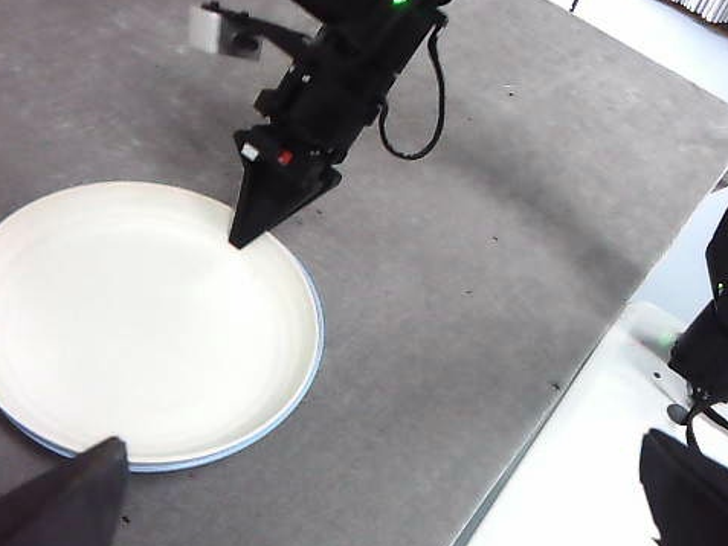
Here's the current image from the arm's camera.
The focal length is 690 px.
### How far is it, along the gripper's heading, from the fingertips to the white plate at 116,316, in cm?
32.5 centimetres.

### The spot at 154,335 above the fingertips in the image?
Yes.

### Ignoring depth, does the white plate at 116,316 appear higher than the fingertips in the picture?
Yes.

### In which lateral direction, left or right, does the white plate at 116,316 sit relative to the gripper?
Left for the white plate at 116,316.

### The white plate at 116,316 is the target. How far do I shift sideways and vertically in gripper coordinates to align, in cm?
You'd move 18.2 centimetres left and 11.2 centimetres down.

